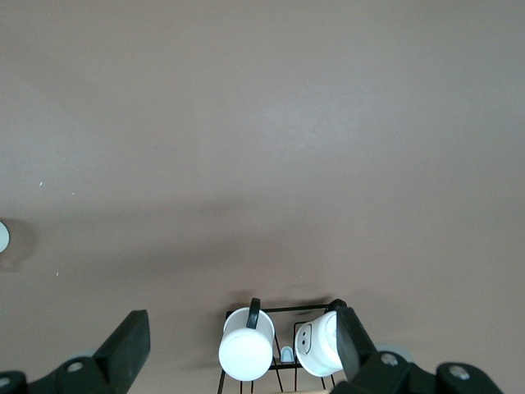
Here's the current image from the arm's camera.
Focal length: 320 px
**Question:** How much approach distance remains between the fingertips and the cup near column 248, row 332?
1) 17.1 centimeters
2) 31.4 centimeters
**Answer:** 2

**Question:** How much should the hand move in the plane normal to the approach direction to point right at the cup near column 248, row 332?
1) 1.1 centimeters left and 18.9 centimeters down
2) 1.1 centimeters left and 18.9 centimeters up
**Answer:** 1

